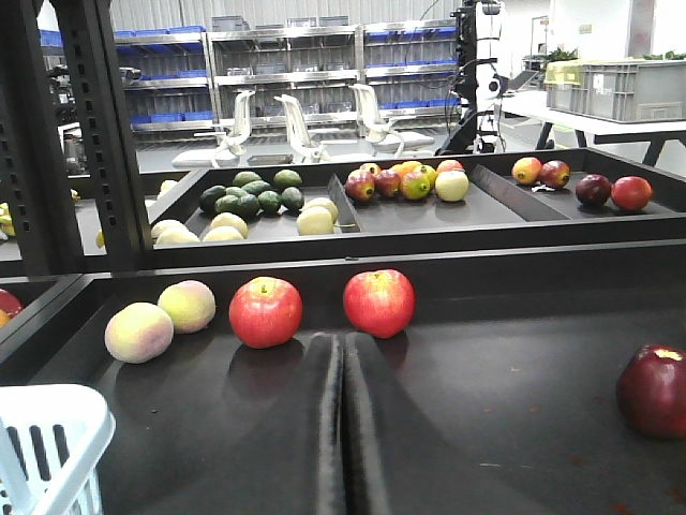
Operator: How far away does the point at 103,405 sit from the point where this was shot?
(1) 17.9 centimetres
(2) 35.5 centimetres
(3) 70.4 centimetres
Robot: (2) 35.5 centimetres
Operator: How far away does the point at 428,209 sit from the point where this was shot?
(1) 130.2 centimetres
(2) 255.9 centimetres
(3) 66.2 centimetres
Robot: (1) 130.2 centimetres
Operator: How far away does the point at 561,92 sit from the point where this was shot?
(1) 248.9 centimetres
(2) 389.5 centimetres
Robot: (1) 248.9 centimetres
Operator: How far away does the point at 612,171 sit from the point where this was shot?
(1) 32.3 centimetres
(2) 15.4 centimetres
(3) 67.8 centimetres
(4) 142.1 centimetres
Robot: (4) 142.1 centimetres
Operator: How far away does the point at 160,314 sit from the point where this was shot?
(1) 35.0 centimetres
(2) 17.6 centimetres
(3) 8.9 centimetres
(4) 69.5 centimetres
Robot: (4) 69.5 centimetres
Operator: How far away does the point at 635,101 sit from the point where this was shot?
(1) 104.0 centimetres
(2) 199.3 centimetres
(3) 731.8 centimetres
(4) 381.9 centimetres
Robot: (2) 199.3 centimetres
